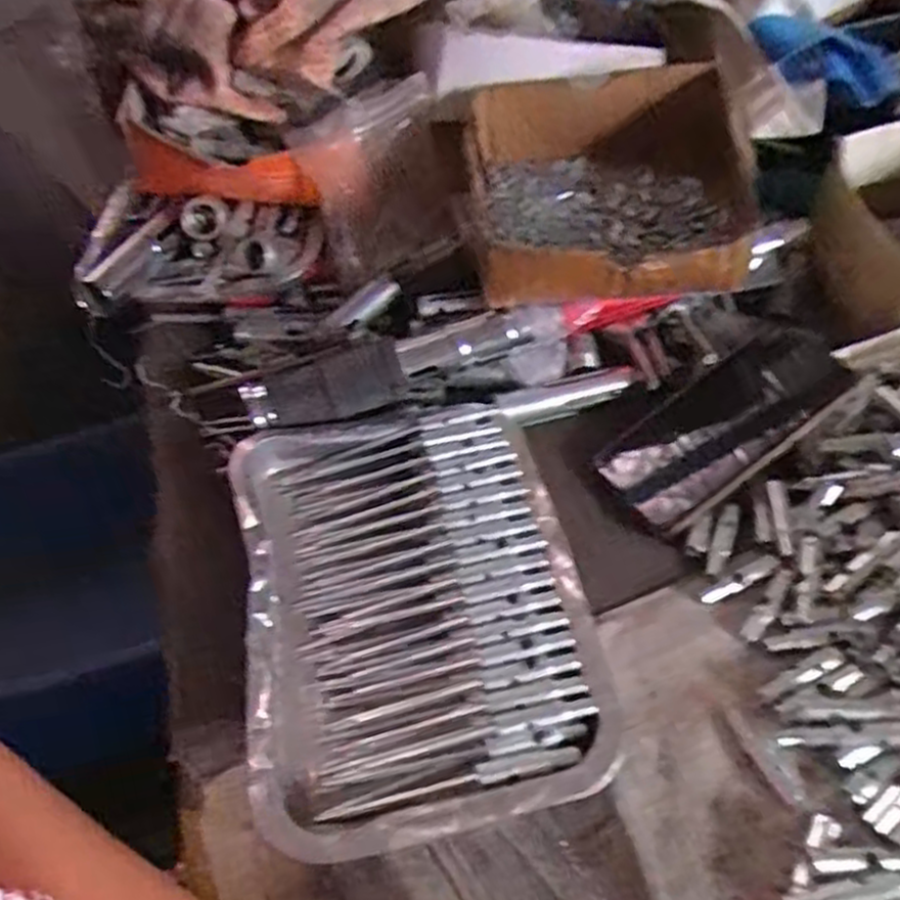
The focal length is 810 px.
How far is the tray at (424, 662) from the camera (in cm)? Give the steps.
Opposite edges: (418, 410), (418, 845)
Physical size ≈ 24.5 cm
Apparent size = 845 - 410 = 435 px
Depth = focal length × physical size / apparent size = 810 × 24.5 / 435 = 45.6 cm
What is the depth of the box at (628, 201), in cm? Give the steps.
Opposite edges: (469, 185), (753, 185)
Physical size ≈ 18.8 cm
Apparent size = 753 - 469 = 284 px
Depth = focal length × physical size / apparent size = 810 × 18.8 / 284 = 53.6 cm
